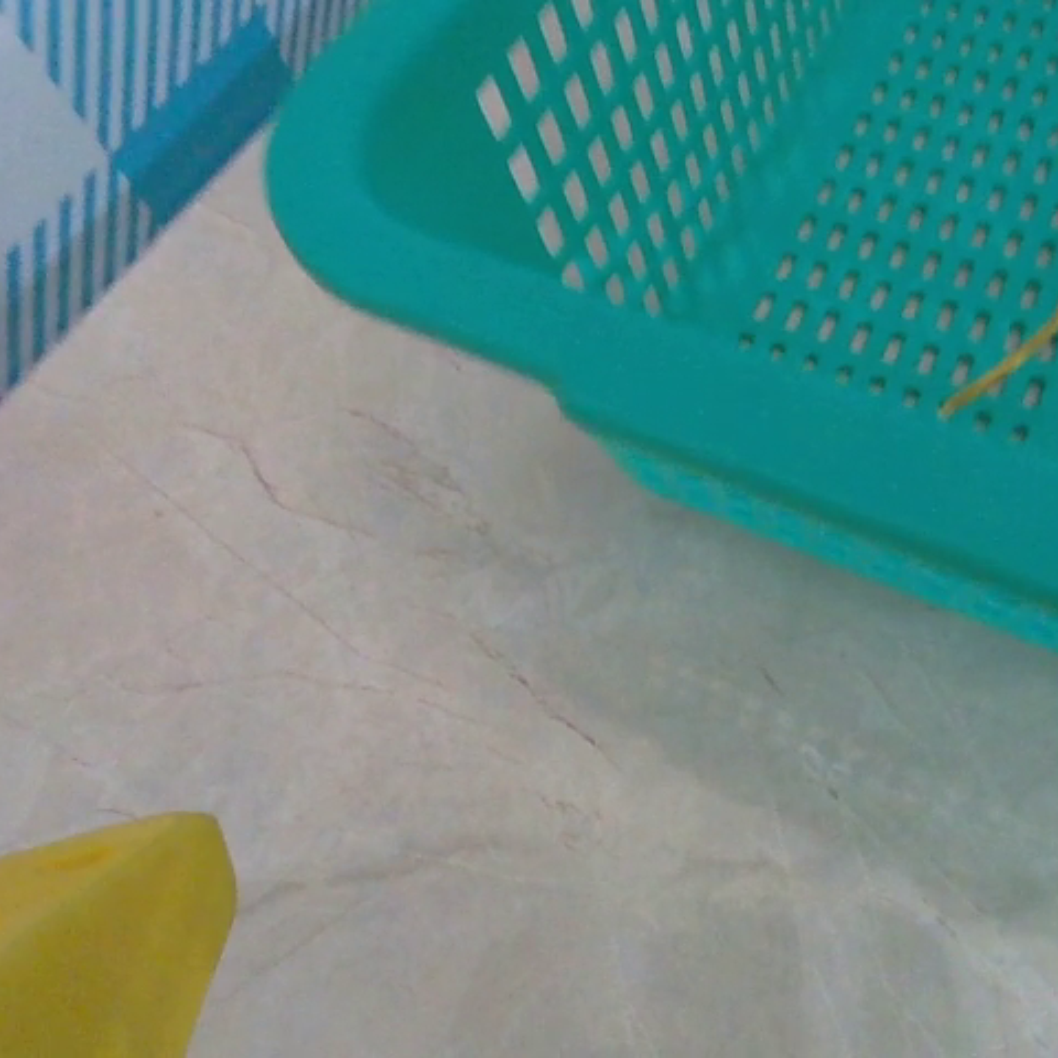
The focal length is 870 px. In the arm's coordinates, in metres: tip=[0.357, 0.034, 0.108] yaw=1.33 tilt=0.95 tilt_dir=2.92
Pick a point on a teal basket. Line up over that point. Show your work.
Teal basket: at (752, 225)
Going straight down, the gripper lands at: (674, 923)
Offset right in the image ≈ 0.025 m
Offset up in the image ≈ 0.173 m
Image right, in the arm's axes = (cos(yaw), sin(yaw)) = (cos(1.33), sin(1.33)) = (0.238, 0.971)
Image up, in the arm's axes = (-sin(yaw), cos(yaw)) = (-0.971, 0.238)
Move = offset right × image right + offset up × image up = 0.025 × (0.238, 0.971) + 0.173 × (-0.971, 0.238) = (-0.162, 0.065) m
Target = tip + move = (0.357, 0.034) + (-0.162, 0.065) = (0.195, 0.099) m
Distance to move = √((-0.162)² + 0.065²) = 0.175 m
Lined up to begin with (within 0.02 m)? 0.175 ≥ 0.02, so no
